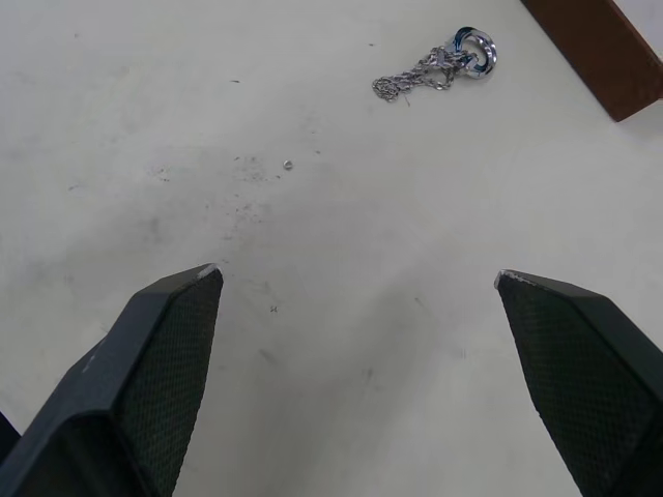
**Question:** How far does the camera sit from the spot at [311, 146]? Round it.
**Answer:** I'd estimate 15 cm.

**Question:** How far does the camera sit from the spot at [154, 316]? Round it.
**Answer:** I'd estimate 7 cm.

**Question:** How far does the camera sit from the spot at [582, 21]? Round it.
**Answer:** I'd estimate 17 cm.

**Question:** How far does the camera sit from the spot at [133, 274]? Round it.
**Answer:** I'd estimate 14 cm.

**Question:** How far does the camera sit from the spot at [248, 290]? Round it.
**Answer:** I'd estimate 14 cm.

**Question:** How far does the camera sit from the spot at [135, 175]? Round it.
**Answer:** I'd estimate 14 cm.

